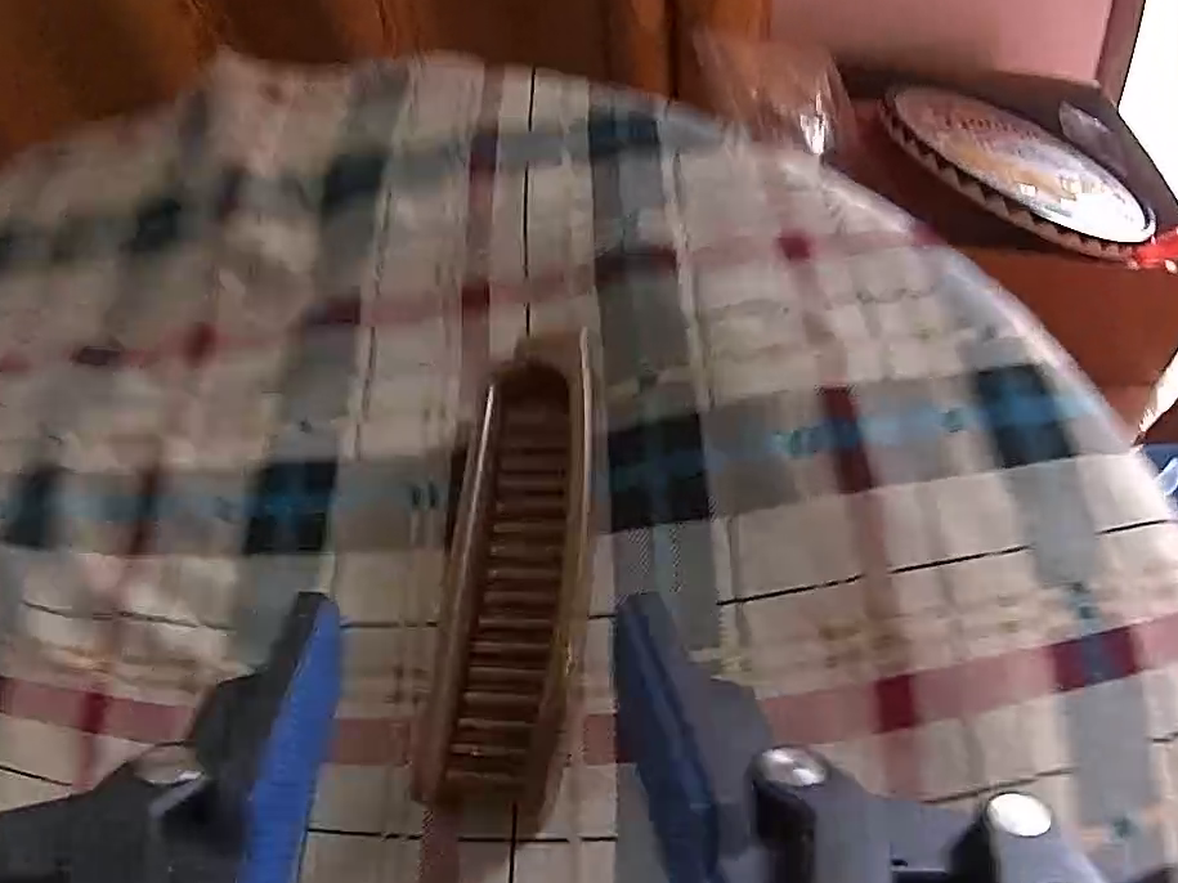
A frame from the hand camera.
the comb how wide
=> 0.025 m
What depth does the camera see the comb at?
=> 0.136 m
